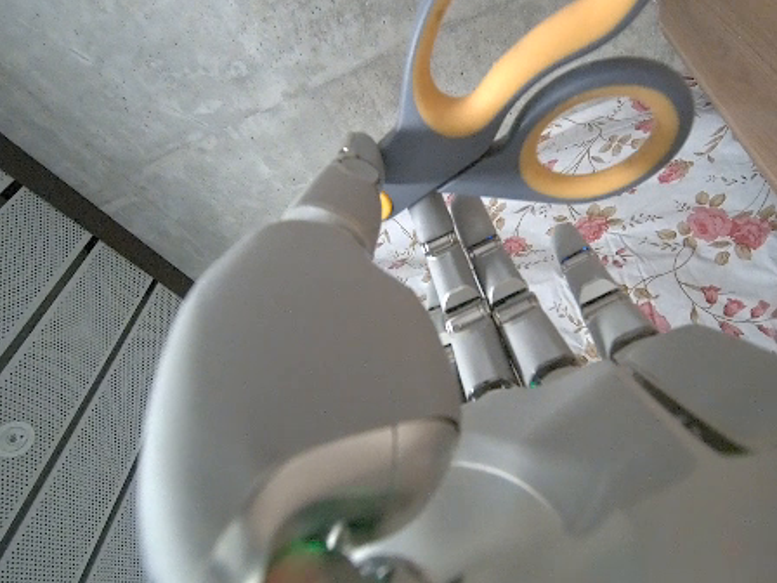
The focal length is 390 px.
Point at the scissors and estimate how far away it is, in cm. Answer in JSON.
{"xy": [446, 155], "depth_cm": 13.1}
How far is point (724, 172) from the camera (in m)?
0.575
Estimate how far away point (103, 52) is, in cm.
87.0
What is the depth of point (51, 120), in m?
0.996
